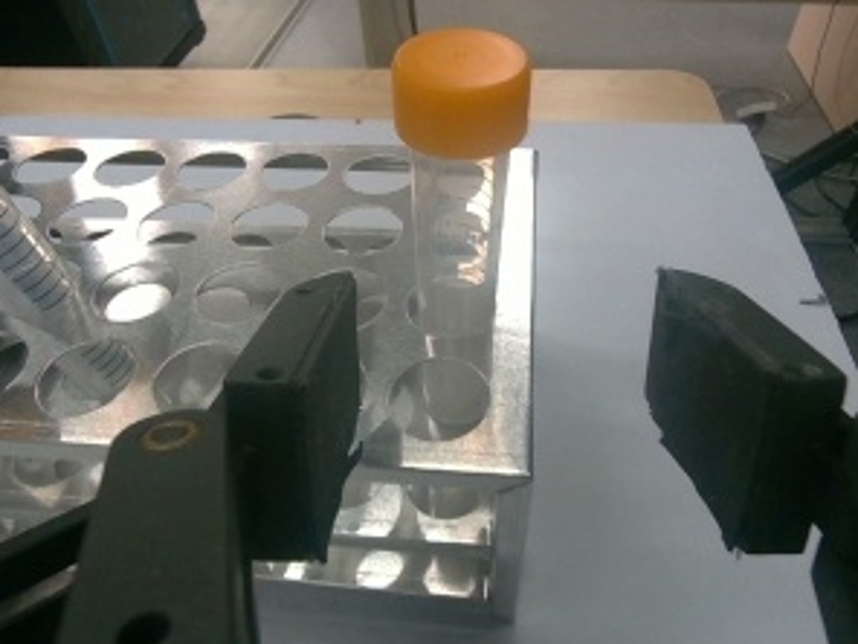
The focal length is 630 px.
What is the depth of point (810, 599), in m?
0.16
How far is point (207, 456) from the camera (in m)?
0.07
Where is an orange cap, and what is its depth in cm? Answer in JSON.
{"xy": [459, 65], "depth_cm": 9.0}
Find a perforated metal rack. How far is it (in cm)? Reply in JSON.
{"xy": [192, 224], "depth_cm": 15.4}
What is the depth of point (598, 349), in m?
0.22
